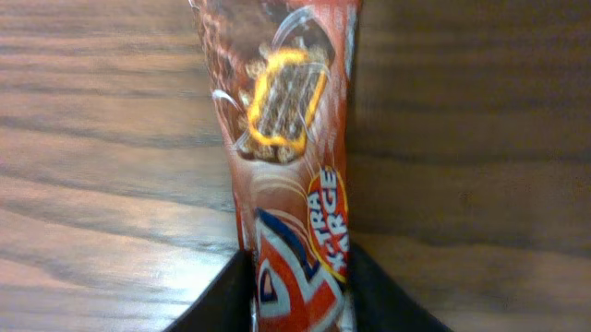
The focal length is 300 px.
I'm trying to figure out if point (327, 93) or point (196, 176) is closer to the camera. Which? Use a full sentence. -> Of point (327, 93) and point (196, 176), the one in front from the camera's view is point (327, 93).
Does point (34, 115) appear deeper in the image than point (257, 43)? Return a boolean. -> True
Judge whether point (259, 18) lies more than 5 centimetres away from the camera. Return a boolean. -> True
Length of the straight line joining point (196, 176) and point (257, 43)? Use a full sentence. -> The straight-line distance between point (196, 176) and point (257, 43) is 4.9 centimetres.
Taking depth into account, what's the distance between point (259, 18) and point (34, 115)? Use a full sentence. -> A straight line from point (259, 18) to point (34, 115) would be 9.1 centimetres long.
Could you estimate how far point (561, 302) is from the camera? Use a full sentence. -> The distance between the camera and point (561, 302) comes out to 9.3 centimetres.
